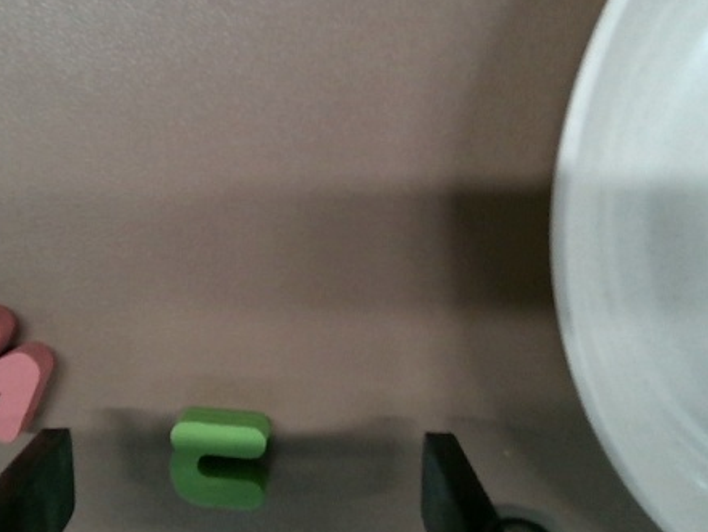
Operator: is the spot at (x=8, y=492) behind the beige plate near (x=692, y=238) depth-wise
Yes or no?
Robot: no
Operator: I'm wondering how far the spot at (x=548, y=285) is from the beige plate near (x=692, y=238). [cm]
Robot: 3.3
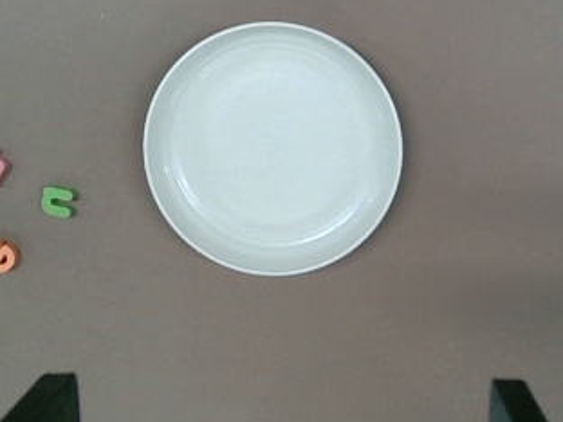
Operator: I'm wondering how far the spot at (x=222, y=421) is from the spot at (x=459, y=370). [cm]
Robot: 20.9
